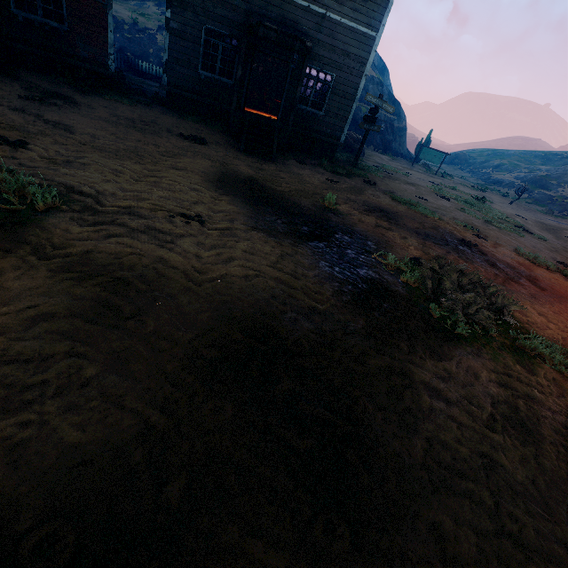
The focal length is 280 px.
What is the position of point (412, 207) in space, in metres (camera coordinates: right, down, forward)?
(4.79, -2.87, 10.60)

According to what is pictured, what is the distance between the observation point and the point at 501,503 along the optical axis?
2.06 m

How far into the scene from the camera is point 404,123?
112ft

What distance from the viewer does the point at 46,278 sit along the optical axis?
2506mm

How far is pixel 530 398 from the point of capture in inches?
124

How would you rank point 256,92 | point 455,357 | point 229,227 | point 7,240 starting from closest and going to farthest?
point 7,240, point 455,357, point 229,227, point 256,92

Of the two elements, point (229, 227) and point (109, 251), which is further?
point (229, 227)

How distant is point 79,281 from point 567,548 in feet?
13.9

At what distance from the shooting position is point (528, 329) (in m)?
4.65

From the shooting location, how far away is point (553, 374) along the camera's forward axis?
369 centimetres

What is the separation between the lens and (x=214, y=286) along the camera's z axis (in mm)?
3088

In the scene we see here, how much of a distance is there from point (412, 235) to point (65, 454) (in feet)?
25.3

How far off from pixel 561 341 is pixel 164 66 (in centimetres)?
1476

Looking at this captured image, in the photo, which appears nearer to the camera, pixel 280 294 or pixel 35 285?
pixel 35 285

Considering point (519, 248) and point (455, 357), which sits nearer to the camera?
point (455, 357)

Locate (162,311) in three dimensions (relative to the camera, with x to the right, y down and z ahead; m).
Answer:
(-1.10, 0.25, 2.57)

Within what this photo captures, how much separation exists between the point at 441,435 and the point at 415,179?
800 inches

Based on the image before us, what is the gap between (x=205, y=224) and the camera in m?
4.28

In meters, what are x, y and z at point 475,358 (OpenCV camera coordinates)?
(2.30, 0.89, 3.42)

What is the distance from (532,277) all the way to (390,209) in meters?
4.17

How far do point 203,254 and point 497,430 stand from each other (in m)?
3.52

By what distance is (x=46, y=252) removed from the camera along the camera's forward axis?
2.75 meters

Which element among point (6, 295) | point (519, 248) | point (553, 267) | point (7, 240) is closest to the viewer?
point (6, 295)
